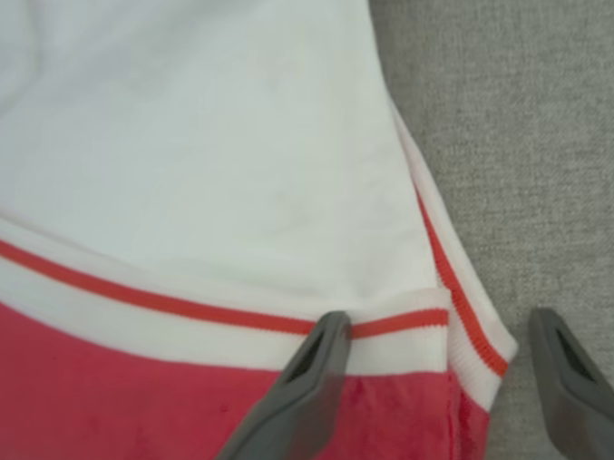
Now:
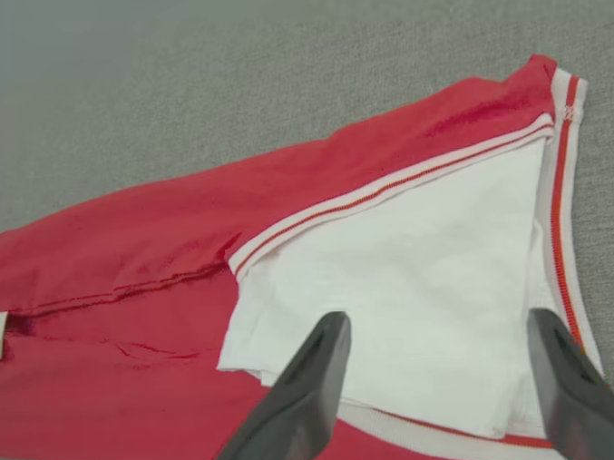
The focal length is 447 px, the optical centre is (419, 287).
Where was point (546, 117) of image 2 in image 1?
moved
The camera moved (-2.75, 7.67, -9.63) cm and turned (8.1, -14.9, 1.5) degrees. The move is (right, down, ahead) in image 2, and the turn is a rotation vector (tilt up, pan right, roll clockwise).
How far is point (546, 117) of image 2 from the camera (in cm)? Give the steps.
Same point in image 1: it moved, so can't triangulate
Depth ≈ 17.9 cm
